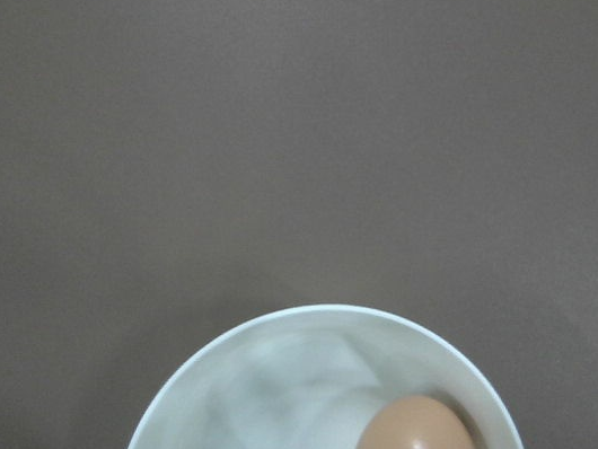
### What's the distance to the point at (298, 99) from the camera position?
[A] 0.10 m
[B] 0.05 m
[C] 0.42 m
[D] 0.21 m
D

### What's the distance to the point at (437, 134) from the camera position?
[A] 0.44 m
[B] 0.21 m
B

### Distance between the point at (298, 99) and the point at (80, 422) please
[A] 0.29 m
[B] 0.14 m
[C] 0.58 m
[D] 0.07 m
B

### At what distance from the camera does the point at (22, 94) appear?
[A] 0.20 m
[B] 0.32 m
A

